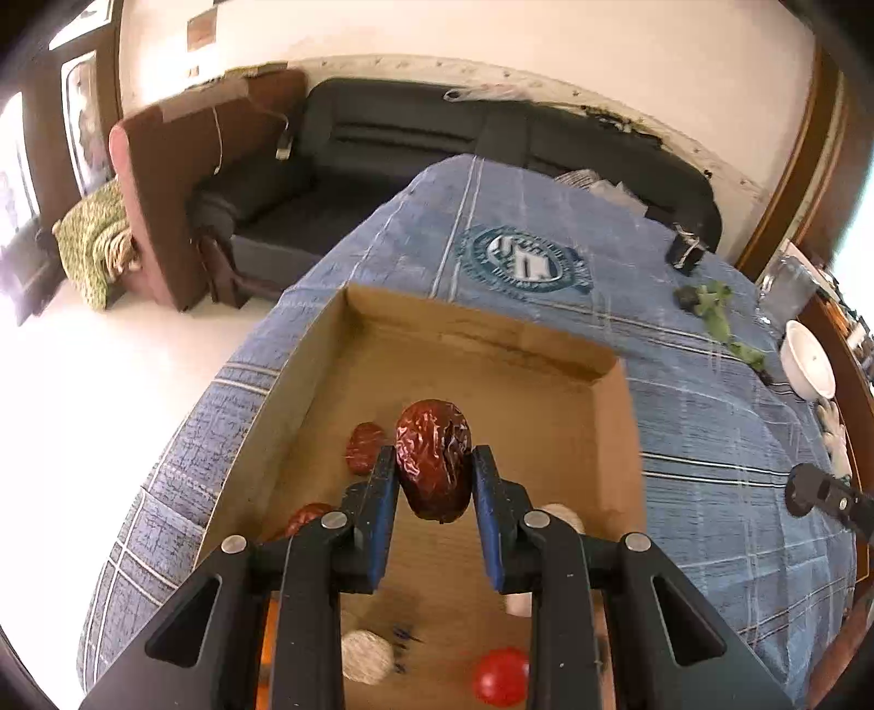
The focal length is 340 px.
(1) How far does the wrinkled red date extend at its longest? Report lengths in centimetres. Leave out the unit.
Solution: 4.2
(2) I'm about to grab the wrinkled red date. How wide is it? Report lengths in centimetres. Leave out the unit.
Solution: 2.5
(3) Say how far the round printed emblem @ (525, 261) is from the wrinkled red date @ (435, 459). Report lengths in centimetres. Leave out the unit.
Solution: 28.9
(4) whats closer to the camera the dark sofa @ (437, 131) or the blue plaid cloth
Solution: blue plaid cloth
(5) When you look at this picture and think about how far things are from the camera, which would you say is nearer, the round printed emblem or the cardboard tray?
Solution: cardboard tray
